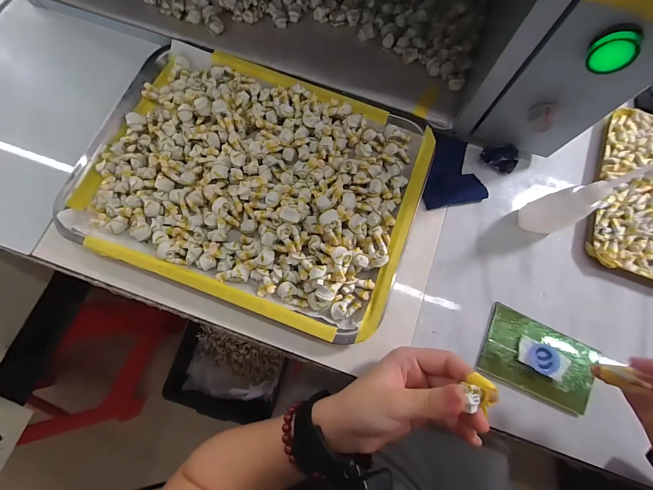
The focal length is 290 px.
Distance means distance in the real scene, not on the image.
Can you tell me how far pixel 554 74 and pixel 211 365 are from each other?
103.7cm

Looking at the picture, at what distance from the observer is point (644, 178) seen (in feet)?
1.00

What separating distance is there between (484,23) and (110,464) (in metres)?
1.32

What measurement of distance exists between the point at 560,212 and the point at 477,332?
13.7 cm

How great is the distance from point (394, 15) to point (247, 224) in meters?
0.31

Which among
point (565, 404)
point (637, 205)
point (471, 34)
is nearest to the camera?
point (565, 404)

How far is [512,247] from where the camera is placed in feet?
1.00

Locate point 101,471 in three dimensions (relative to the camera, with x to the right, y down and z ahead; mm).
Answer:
(-644, 648, 829)

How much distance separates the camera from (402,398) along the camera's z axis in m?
0.21

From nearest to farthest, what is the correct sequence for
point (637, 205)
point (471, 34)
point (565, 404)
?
point (565, 404) < point (637, 205) < point (471, 34)

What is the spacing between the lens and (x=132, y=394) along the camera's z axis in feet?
3.03

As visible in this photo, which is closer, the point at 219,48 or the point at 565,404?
the point at 565,404

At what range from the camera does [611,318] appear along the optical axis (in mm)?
292

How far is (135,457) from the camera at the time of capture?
2.910ft

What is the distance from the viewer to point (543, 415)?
26.6 cm

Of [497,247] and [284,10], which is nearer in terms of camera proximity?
[497,247]

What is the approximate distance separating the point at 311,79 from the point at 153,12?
0.22m

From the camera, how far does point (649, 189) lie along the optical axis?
11.85 inches

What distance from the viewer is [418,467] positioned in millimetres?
393

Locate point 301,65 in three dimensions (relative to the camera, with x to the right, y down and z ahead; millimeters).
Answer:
(-29, -209, 337)

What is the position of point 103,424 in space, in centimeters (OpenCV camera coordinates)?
(-66.4, 53.3, 86.1)

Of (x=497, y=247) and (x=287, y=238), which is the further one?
(x=497, y=247)

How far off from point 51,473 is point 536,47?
4.170 ft
